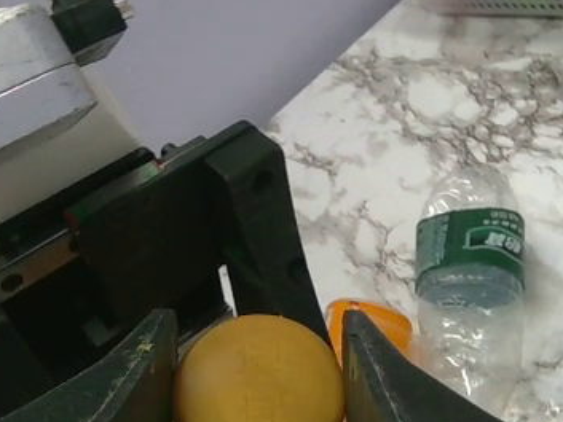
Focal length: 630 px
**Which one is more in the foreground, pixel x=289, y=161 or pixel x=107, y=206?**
pixel x=107, y=206

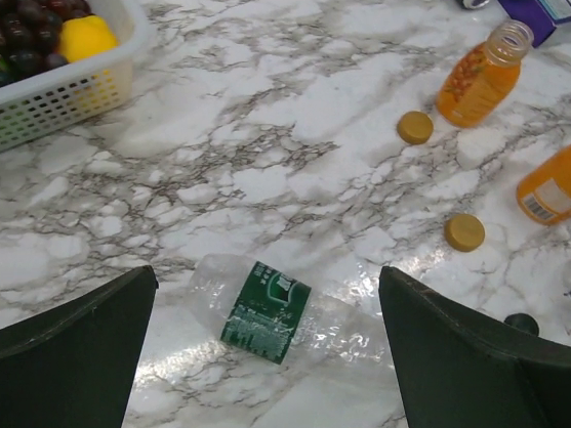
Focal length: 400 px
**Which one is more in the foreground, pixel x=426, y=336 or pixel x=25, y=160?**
pixel x=426, y=336

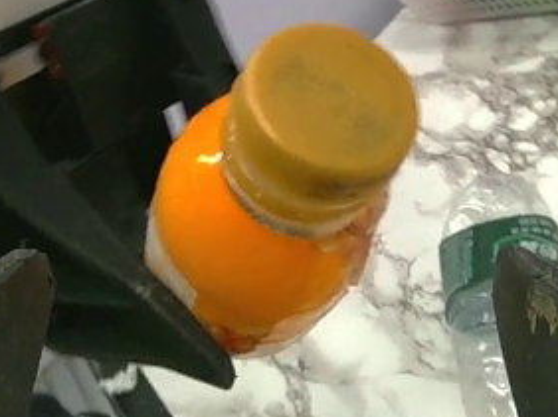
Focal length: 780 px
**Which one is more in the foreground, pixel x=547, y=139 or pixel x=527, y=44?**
pixel x=547, y=139

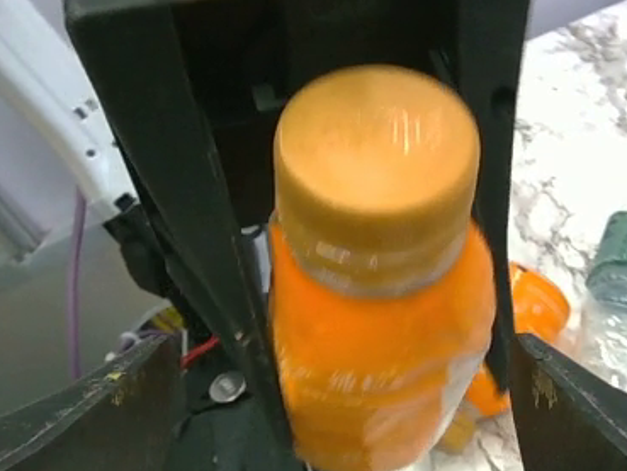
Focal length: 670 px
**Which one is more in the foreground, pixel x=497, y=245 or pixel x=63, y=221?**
pixel x=497, y=245

